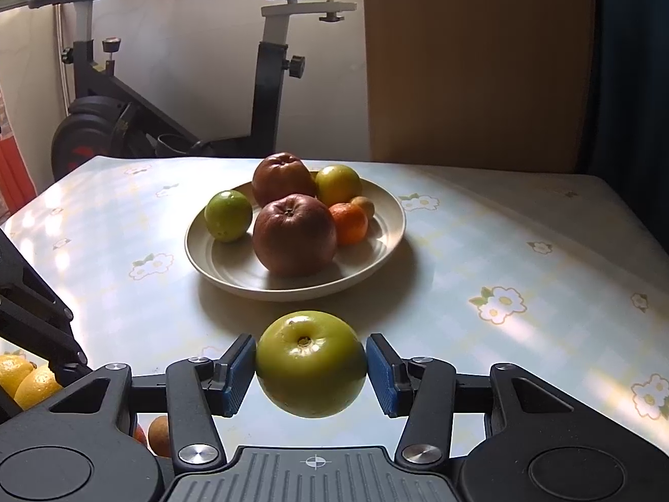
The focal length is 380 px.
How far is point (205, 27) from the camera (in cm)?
99.3
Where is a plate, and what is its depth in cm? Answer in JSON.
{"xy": [231, 266], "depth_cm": 32.5}
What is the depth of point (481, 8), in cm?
36.5
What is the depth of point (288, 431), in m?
0.201
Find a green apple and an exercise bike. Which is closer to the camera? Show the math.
Green apple: at (310, 358), depth ≈ 12.5 cm
Exercise bike: at (109, 119), depth ≈ 91.5 cm
Compare the depths: 12.5 < 91.5
Closer: green apple
